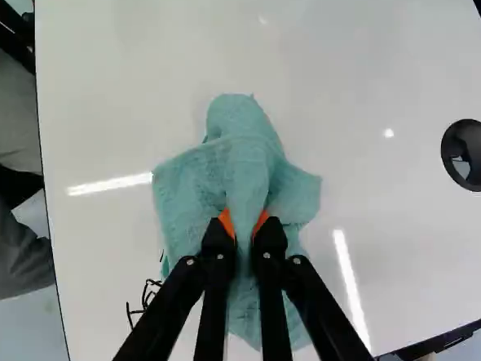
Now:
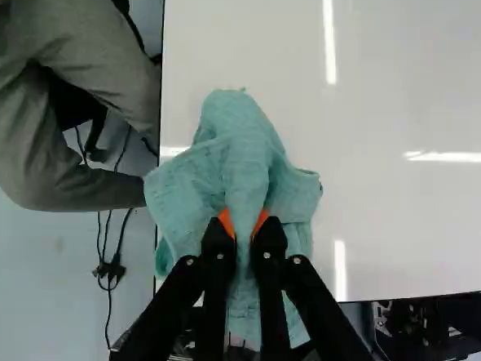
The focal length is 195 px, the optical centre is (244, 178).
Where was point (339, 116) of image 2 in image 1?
hidden
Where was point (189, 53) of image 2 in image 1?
[68, 161]
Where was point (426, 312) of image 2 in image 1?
hidden
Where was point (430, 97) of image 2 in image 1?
[325, 154]
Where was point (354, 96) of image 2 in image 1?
hidden
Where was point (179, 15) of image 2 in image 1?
[53, 121]
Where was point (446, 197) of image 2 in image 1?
[356, 257]
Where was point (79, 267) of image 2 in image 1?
hidden
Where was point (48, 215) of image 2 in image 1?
hidden
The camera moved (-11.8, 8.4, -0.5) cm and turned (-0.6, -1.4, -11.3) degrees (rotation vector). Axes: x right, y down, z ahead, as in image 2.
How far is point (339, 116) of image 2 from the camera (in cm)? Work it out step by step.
In image 1: hidden, so can't triangulate
Estimated depth: about 21.7 cm
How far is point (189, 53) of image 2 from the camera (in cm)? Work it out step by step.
In image 1: (68, 161)
Lens distortion: small
Corrected for the turn = (68, 161) rotated by (0.6, 1.4, 11.3) degrees = (83, 126)
Parallax in x = 83 - 189 = -106 px
Pixels from centre = 83 - 244 = -161 px
Depth = (focal length * move right - pixels from centre * move ahead) / parallax = (195 * (-11.8) - (-161) * (-0.5)) / (-106) = (-2301 - 80.5) / (-106) = -2381.5 / (-106) = 22.5 cm
